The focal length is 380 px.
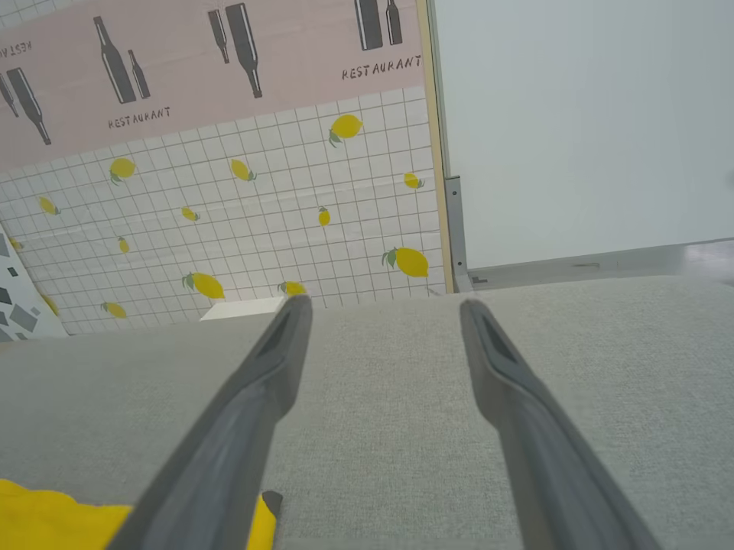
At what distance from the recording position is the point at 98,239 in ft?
3.42

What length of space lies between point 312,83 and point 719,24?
95.5 cm

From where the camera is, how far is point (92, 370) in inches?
17.88

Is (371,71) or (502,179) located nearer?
(371,71)

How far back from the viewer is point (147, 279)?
1084mm

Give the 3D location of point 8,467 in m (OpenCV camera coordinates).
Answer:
(-0.319, 0.172, 0.324)

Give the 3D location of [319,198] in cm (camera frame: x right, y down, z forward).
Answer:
(-11.5, -18.9, 92.3)

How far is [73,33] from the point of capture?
81.6cm

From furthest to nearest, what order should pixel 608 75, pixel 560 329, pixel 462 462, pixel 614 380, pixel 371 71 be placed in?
pixel 608 75
pixel 371 71
pixel 560 329
pixel 614 380
pixel 462 462

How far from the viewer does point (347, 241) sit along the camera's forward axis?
964mm

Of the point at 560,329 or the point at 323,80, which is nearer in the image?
the point at 560,329

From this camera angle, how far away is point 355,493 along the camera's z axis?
0.25m

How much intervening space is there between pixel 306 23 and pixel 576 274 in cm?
98.4

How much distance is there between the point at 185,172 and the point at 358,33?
526 millimetres

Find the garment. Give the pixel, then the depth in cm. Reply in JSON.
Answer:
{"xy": [28, 519], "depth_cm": 24.4}

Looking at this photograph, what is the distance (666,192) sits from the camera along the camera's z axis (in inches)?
38.85

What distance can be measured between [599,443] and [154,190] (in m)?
1.05

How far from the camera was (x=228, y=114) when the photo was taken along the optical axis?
0.86 meters
